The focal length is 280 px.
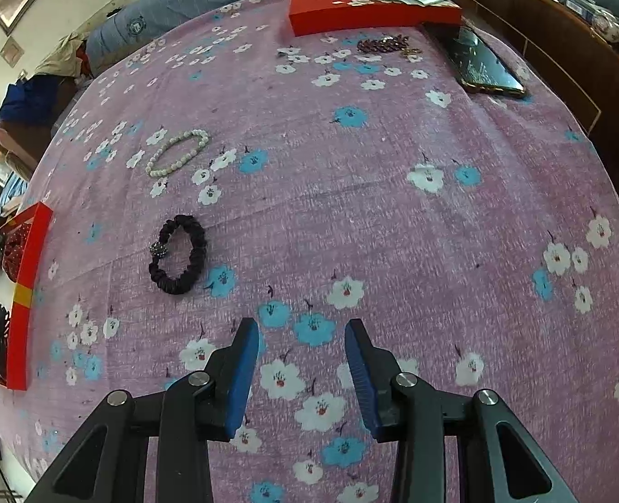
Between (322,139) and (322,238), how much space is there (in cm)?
8.6

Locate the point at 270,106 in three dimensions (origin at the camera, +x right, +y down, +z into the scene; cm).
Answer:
(-3.5, -13.6, 23.6)

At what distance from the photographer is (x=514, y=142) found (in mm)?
170

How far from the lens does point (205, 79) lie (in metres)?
0.292

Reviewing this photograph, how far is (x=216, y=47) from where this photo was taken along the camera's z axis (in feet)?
1.099

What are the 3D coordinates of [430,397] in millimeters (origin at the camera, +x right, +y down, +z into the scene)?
(35, 42, 67)

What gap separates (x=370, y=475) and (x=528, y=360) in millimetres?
111

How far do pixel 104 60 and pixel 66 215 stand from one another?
177.2 centimetres

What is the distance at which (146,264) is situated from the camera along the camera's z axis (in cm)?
19.6

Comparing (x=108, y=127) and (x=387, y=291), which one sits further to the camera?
(x=108, y=127)

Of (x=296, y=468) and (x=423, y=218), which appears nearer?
(x=296, y=468)

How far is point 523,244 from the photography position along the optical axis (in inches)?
5.59

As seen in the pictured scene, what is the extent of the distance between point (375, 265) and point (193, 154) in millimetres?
189

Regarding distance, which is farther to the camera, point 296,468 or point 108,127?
point 108,127

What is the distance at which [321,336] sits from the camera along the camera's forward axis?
0.151 metres

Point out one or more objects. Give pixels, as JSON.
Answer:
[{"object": "black hair tie", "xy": [176, 254]}]

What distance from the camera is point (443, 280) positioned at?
0.148 metres

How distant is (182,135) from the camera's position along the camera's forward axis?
0.248 m
